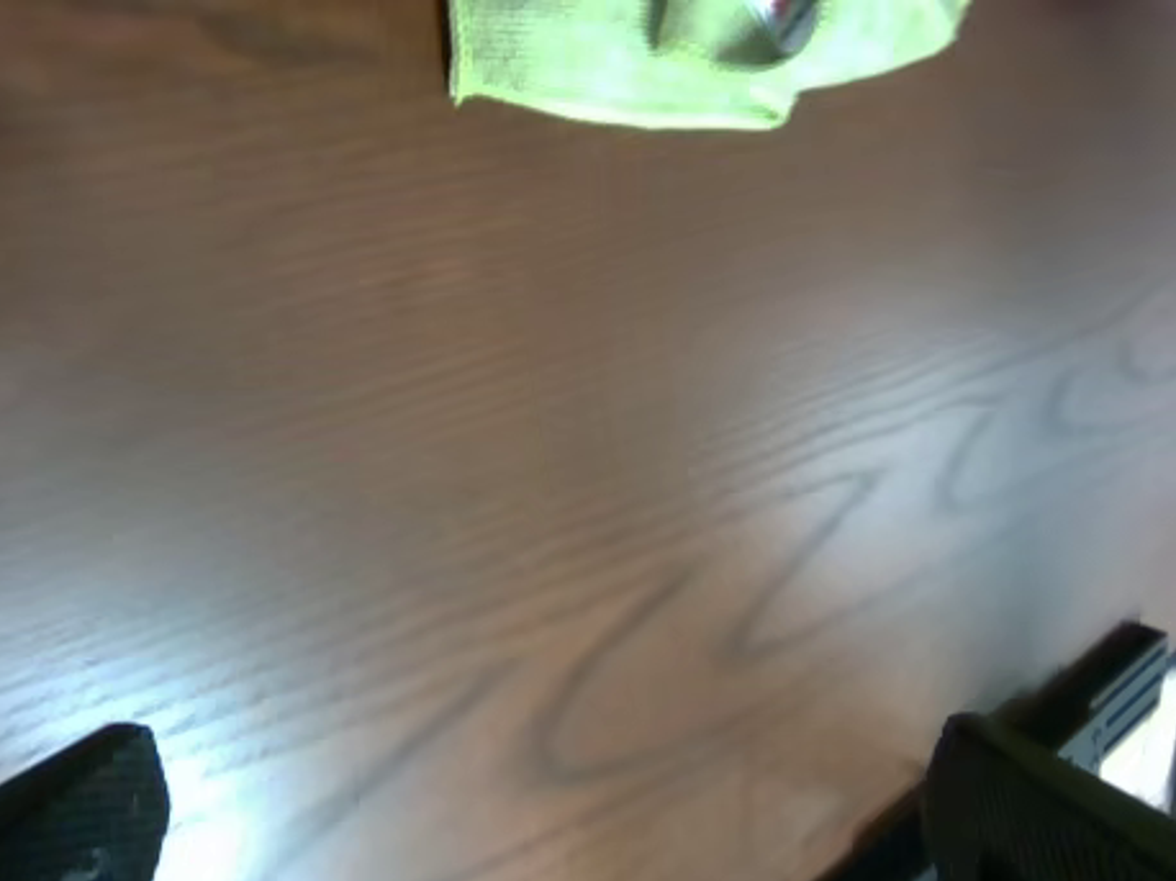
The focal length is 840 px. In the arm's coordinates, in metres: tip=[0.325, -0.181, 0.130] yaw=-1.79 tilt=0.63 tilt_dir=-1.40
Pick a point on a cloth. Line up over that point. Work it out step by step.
Cloth: at (630, 62)
Where the gripper would land: (217, 490)
Error right in the image ≈ 0.117 m
Error up in the image ≈ 0.111 m
Image right, in the arm's axes = (cos(yaw), sin(yaw)) = (cos(-1.79), sin(-1.79)) = (-0.217, -0.976)
Image up, in the arm's axes = (-sin(yaw), cos(yaw)) = (0.976, -0.217)
Move = error right · image right + error up · image up = 0.117 · (-0.217, -0.976) + 0.111 · (0.976, -0.217) = (0.083, -0.138) m
New position = tip + move = (0.325, -0.181) + (0.083, -0.138) = (0.408, -0.319) m
Length of the move = √(0.083² + (-0.138)²) = 0.161 m
Lined up before the move (within 0.02 m)? 0.161 ≥ 0.02, so no
